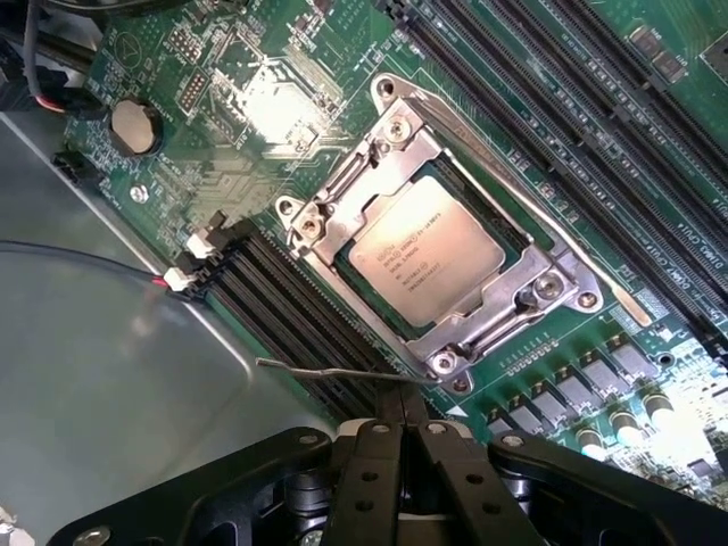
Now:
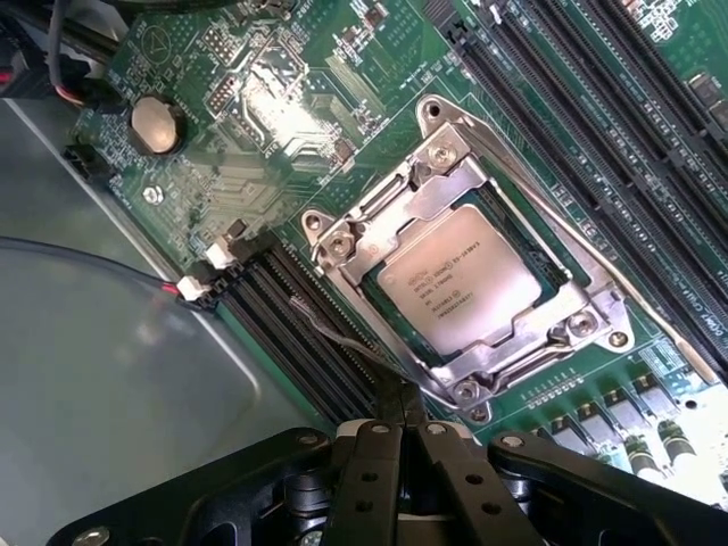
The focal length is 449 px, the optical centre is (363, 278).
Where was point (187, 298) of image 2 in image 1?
[174, 289]
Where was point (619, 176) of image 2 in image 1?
[569, 136]
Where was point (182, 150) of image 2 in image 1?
[161, 149]
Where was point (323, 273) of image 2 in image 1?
[299, 256]
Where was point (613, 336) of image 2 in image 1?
[583, 297]
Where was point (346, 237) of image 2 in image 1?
[316, 218]
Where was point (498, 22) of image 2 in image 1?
out of view
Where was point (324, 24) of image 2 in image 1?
[278, 14]
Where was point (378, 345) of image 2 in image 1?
[358, 323]
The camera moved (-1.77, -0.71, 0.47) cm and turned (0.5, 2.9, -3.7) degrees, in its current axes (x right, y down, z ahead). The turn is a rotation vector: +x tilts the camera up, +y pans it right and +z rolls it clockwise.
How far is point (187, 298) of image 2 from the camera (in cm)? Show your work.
In image 1: (174, 289)
Lens distortion: small
With the camera's turn undone = (174, 289) rotated by (-0.5, -2.9, 3.7) degrees = (146, 280)
Parallax in x = 146 - 187 = -41 px
Pixels from centre = 146 - 363 = -217 px
Depth = (focal length × move right - pixels from centre × move ahead) / parallax = (449 × (-1.77) - (-217) × 0.47) / (-41) = (-794.73 - (-101.99)) / (-41) = -692.74 / (-41) = 16.9 cm
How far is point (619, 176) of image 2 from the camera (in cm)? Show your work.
In image 1: (569, 136)
Lens distortion: small
With the camera's turn undone = (569, 136) rotated by (-0.5, -2.9, 3.7) degrees = (550, 156)
Parallax in x = 550 - 619 = -69 px
Pixels from centre = 550 - 363 = 187 px
Depth = (focal length × move right - pixels from centre × move ahead) / parallax = (449 × (-1.77) - 187 × 0.47) / (-69) = (-794.73 - 87.89) / (-69) = -882.62 / (-69) = 12.8 cm
